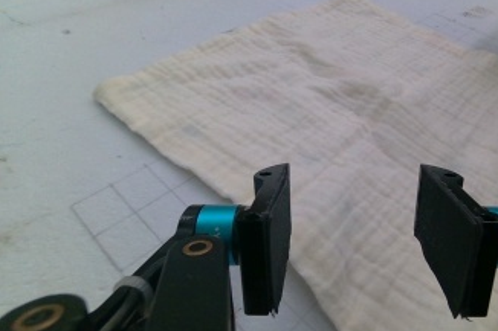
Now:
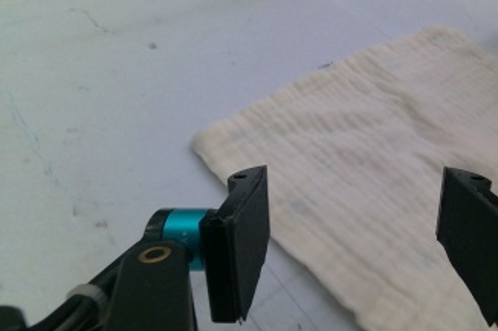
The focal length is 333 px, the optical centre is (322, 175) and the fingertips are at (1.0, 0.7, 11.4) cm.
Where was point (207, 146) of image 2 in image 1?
[107, 94]
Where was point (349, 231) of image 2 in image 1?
[235, 144]
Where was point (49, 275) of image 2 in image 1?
out of view
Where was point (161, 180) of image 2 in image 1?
[62, 124]
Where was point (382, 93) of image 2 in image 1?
[281, 47]
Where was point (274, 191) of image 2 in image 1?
[165, 119]
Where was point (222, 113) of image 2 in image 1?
[125, 71]
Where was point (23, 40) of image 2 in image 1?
out of view
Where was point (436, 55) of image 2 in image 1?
[338, 17]
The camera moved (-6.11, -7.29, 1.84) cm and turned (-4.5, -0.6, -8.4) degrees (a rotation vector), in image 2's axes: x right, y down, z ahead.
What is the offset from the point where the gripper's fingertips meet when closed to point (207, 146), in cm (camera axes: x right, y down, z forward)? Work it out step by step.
Match in image 1: (107, 94)
Lens distortion: small
Corrected for the turn = (107, 94) rotated by (4.5, 0.6, 8.4) degrees = (123, 35)
Disparity in y = 35 - 146 = -111 px
Pixels from centre = 35 - 175 = -140 px
Depth = (focal length * move down - pixels from centre * move ahead) / disparity = (333 * (-7.29) - (-140) * 1.84) / (-111) = (-2427.57 - (-257.6)) / (-111) = -2169.97 / (-111) = 19.5 cm
Right of the camera = (x - centre x) * depth / focal length = (207 - 322) * 19.5 / 333 = -6.7 cm
Down from the camera = (y - centre y) * depth / focal length = (146 - 175) * 19.5 / 333 = -1.7 cm
From the fingertips = (right, down, depth) - fingertips = (-6.7, -1.7, 19.5) - (1.0, 0.7, 11.4) = (-7.7, -2.4, 8.1) cm
Would closing now pinch that exact spot? no
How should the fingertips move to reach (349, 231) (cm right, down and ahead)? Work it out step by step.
Match in image 1: (235, 144)
Lens distortion: small
Corrected for the turn = (235, 144) rotated by (4.5, 0.6, 8.4) degrees = (245, 105)
Disparity in y = 105 - 231 = -126 px
Pixels from centre = 105 - 175 = -70 px
Depth = (focal length * move down - pixels from centre * move ahead) / disparity = (333 * (-7.29) - (-70) * 1.84) / (-126) = (-2427.57 - (-128.8)) / (-126) = -2298.77 / (-126) = 18.2 cm
Right of the camera = (x - centre x) * depth / focal length = (349 - 322) * 18.2 / 333 = 1.5 cm
Down from the camera = (y - centre y) * depth / focal length = (231 - 175) * 18.2 / 333 = 3.1 cm
From the fingertips = (right, down, depth) - fingertips = (1.5, 3.1, 18.2) - (1.0, 0.7, 11.4) = (0.5, 2.4, 6.8) cm
Would closing now pinch that exact spot? no
